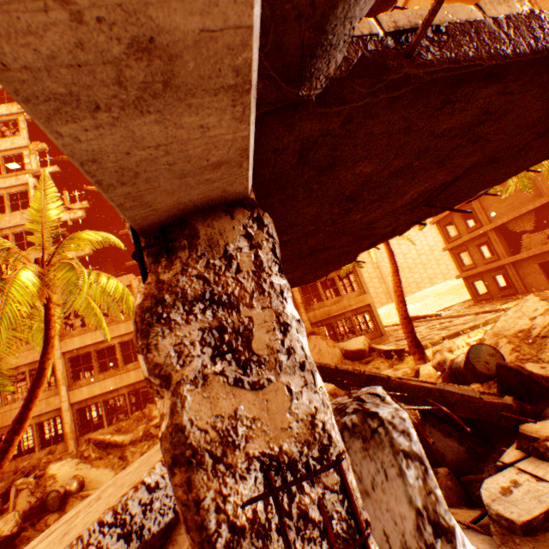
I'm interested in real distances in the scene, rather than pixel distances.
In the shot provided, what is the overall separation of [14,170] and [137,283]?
1917 cm

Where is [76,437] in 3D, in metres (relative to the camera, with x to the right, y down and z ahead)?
(-11.23, 9.23, 15.59)

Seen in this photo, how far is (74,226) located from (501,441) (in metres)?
31.7

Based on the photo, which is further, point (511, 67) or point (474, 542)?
point (474, 542)

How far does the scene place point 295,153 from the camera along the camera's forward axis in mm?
1402

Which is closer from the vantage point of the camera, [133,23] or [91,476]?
[133,23]

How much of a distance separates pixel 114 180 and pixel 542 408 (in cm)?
536

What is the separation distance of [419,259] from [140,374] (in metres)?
71.7

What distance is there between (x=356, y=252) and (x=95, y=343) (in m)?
18.1

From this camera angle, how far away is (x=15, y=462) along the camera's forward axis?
15.0 metres

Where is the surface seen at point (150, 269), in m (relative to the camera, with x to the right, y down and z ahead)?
(-0.46, -0.02, 1.01)

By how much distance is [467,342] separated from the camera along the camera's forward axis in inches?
385

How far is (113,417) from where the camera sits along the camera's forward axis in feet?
84.1

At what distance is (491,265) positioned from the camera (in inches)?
944

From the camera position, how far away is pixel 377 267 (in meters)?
69.2

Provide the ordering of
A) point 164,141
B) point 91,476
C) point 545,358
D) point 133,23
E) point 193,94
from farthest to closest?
point 91,476 → point 545,358 → point 164,141 → point 193,94 → point 133,23

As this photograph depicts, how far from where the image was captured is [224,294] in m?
0.95

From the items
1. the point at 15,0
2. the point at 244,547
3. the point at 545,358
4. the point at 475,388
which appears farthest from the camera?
the point at 475,388

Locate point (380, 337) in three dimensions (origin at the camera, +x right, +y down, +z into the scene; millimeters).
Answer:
(7266, 4325, 18828)

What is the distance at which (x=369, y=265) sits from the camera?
69.2m

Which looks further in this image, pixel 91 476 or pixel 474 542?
pixel 91 476

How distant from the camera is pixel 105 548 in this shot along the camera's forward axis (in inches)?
99.7

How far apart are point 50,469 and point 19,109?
2443 centimetres
